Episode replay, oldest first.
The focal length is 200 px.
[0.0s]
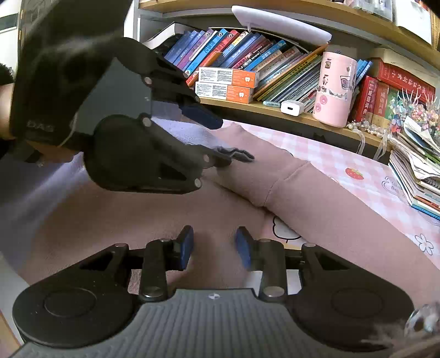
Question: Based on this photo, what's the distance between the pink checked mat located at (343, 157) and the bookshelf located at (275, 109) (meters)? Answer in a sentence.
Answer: The distance from the pink checked mat located at (343, 157) to the bookshelf located at (275, 109) is 0.192 m.

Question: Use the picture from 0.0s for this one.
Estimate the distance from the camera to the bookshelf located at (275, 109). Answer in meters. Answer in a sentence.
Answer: The bookshelf located at (275, 109) has a depth from the camera of 0.447 m.

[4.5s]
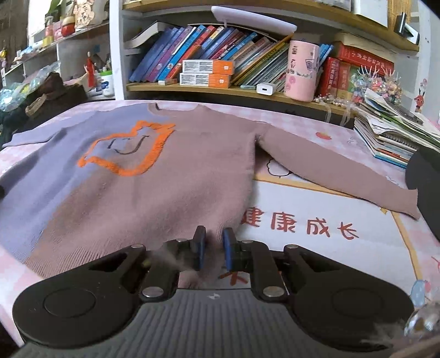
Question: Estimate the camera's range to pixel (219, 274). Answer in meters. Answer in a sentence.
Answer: From where the picture was taken, pixel (219, 274) is about 0.131 m away.

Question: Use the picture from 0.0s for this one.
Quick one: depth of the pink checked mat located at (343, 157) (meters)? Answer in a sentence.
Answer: The camera is separated from the pink checked mat located at (343, 157) by 0.357 m.

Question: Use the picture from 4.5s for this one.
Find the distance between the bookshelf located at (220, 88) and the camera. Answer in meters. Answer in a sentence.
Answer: The camera is separated from the bookshelf located at (220, 88) by 0.542 m.

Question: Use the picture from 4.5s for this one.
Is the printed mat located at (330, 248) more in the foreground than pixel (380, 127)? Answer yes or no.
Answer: yes

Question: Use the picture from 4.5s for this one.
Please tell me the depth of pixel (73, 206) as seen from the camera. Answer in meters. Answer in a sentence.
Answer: The range from the camera to pixel (73, 206) is 0.181 m.

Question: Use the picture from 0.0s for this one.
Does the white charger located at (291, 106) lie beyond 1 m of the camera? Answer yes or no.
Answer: no

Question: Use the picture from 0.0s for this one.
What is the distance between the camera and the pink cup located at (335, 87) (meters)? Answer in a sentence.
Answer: By my estimate, the pink cup located at (335, 87) is 0.347 m from the camera.

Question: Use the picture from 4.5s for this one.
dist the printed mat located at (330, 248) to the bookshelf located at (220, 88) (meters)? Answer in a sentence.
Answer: Going straight from the printed mat located at (330, 248) to the bookshelf located at (220, 88) covers 0.509 m.

